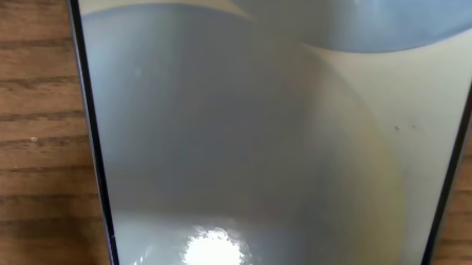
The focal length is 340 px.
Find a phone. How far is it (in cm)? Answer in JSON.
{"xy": [281, 100], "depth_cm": 7.1}
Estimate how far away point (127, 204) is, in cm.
8.1
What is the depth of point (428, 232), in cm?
8.4
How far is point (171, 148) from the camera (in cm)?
7.5
